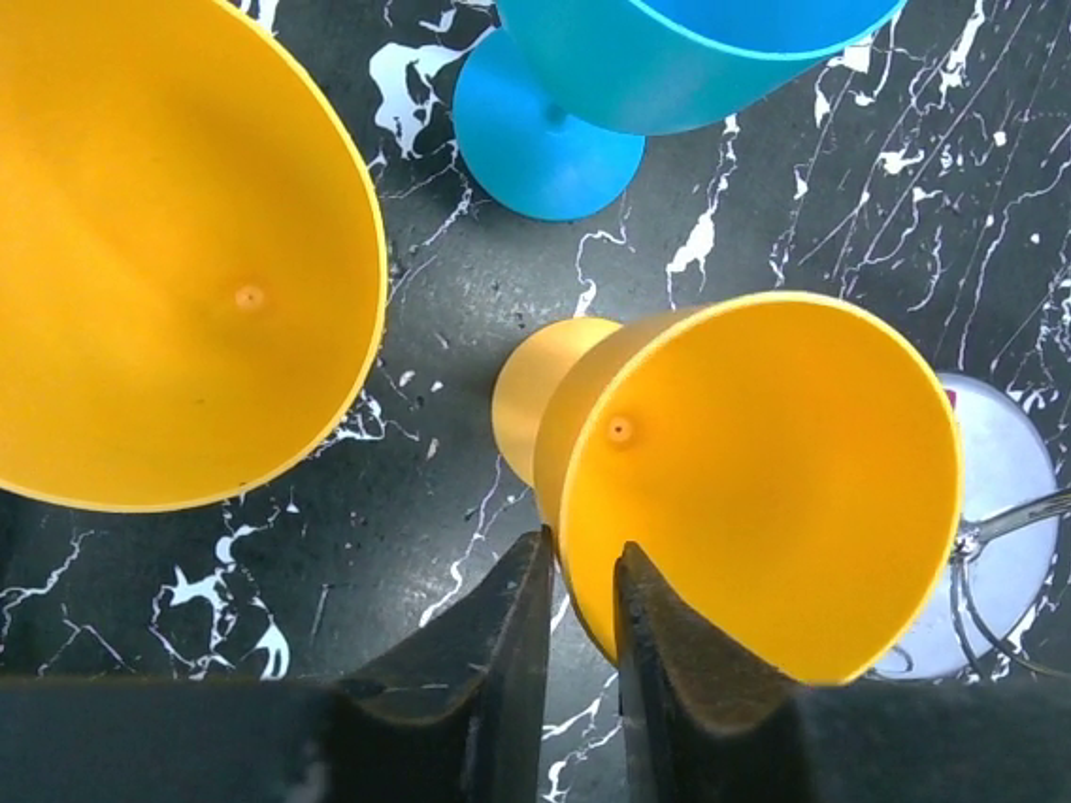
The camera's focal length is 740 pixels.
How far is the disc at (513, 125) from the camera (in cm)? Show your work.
Actual size ≈ 7.0 cm
Opposite edges: (458, 83), (610, 200)
Apparent size = √((610 − 458)² + (200 − 83)²) = 192 px
Depth = focal length × actual size ÷ apparent size = 740 × 7.0 ÷ 192 = 27.0 cm
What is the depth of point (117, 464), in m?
0.128
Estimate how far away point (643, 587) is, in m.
0.113
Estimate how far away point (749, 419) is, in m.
0.188
